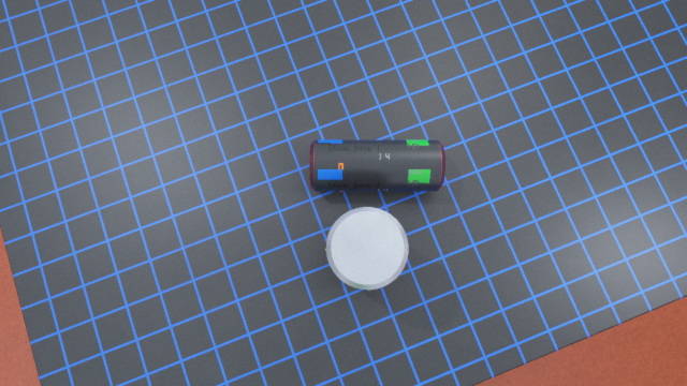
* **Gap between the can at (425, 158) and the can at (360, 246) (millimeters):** 30
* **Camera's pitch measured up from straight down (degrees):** 10
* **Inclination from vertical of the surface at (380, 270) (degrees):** 90
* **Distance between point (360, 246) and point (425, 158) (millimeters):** 132
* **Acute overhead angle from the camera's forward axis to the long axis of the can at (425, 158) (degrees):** 88
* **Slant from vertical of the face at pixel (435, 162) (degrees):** 84
